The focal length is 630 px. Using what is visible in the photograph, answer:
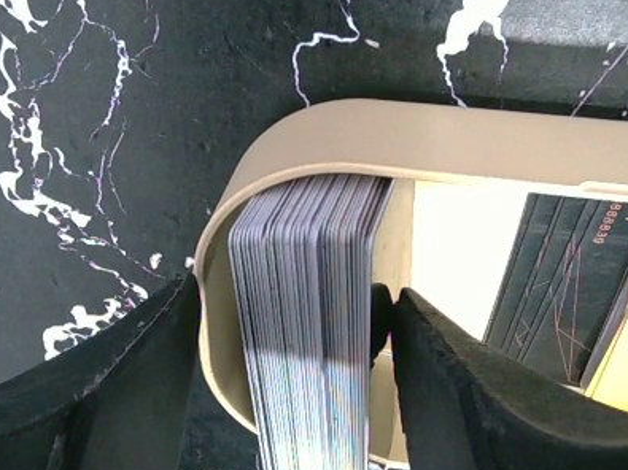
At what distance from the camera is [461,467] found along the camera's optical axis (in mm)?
82

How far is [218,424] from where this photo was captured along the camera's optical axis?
0.256 meters

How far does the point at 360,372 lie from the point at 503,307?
0.076m

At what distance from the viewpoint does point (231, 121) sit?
0.571ft

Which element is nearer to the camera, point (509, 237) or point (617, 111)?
point (617, 111)

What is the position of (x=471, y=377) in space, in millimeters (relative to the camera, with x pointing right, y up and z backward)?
(22, -20, -88)

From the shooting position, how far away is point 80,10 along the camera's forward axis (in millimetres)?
160

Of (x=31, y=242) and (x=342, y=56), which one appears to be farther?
(x=31, y=242)

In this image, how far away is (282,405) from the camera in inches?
6.16

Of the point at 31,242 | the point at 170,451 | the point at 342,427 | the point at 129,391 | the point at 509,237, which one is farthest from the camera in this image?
the point at 31,242

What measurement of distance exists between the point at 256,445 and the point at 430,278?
0.114 meters

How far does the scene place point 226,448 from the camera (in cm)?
26.5

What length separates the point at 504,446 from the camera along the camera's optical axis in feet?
0.216

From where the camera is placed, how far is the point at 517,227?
182 mm

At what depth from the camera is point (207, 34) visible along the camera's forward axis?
0.160 metres

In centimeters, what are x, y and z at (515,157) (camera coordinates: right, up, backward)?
(4.5, 1.7, -13.8)

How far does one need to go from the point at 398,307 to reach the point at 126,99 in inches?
3.82

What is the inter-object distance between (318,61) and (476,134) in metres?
0.045

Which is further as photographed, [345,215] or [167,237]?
[167,237]

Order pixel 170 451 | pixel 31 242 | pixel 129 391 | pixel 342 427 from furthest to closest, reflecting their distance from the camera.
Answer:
pixel 31 242 > pixel 342 427 > pixel 170 451 > pixel 129 391

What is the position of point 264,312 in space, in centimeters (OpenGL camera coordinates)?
(-1.1, -1.7, -14.0)

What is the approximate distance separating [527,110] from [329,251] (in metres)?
0.072

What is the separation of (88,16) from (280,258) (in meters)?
0.087
